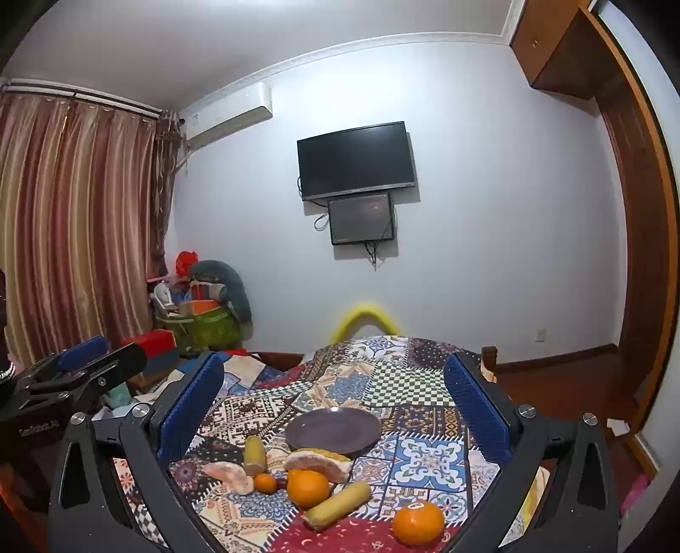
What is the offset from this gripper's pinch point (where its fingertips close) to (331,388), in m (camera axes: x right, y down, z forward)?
(-0.003, 0.256, 0.558)

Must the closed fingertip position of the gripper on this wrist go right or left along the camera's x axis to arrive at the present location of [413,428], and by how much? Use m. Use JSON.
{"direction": "right", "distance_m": 0.160}

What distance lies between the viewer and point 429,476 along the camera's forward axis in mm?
317

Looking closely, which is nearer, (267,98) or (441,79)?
(441,79)

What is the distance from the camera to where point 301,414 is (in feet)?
1.787

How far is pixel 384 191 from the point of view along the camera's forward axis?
1.512 m

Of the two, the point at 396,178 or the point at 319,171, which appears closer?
the point at 396,178

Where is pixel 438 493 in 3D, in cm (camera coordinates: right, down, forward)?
(16.1, 31.9, 27.8)

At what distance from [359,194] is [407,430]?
1388 mm

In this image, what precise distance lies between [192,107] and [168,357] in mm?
2254

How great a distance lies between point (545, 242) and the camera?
1284mm

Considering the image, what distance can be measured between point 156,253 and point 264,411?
1993 mm

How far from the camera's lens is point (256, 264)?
6.244ft

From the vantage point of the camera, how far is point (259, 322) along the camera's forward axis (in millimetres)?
1971

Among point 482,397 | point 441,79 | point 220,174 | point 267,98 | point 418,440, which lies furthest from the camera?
point 220,174

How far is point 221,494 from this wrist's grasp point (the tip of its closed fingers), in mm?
378

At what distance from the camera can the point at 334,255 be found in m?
1.720

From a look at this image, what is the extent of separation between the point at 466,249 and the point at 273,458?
4.980ft

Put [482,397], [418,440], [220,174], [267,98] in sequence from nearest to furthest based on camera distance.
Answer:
[482,397]
[418,440]
[267,98]
[220,174]

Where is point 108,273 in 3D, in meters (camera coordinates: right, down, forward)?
(-1.649, -0.068, 1.417)

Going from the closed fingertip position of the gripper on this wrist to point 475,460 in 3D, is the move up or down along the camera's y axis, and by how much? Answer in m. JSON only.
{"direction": "down", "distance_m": 0.273}

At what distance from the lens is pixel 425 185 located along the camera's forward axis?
148.1 centimetres

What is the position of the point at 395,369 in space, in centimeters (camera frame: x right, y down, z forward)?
(18.2, 25.4, 72.3)

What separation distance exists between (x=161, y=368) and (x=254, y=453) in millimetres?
1011

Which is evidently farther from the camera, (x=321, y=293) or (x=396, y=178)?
(x=321, y=293)

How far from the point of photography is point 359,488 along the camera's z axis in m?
0.291

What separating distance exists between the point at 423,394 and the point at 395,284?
3.602ft
